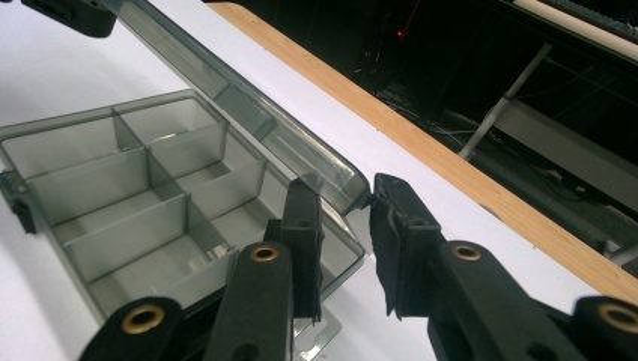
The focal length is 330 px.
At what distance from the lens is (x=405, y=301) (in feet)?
0.258

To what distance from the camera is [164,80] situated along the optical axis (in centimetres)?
34.0

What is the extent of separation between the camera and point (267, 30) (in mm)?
547

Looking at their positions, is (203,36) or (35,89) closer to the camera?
(35,89)

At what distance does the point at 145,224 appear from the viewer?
0.188 meters

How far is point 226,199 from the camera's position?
0.233 m

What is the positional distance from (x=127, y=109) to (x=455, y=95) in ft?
5.502

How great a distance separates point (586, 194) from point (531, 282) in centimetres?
188.5

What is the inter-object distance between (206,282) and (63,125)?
0.146m

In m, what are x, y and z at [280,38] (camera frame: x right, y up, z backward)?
(-0.062, 0.235, -0.540)

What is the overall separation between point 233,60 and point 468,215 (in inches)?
12.81

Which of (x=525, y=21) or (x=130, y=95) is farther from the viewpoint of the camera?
(x=525, y=21)

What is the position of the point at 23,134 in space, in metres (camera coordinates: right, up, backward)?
(-0.181, 0.028, -0.199)

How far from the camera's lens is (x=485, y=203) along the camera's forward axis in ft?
1.247

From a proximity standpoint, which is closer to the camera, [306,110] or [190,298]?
[190,298]

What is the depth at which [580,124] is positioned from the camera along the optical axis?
1485mm

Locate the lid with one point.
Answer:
(224, 97)

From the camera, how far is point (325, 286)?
0.182 m
